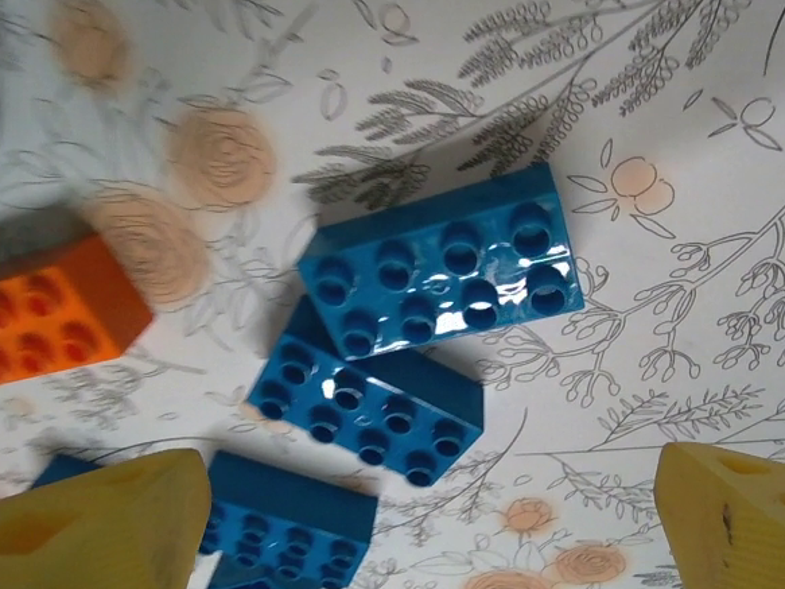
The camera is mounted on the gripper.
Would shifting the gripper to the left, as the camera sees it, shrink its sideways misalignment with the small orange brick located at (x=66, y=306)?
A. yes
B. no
A. yes
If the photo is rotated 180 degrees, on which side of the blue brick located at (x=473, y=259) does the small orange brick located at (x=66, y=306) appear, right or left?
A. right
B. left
A. right
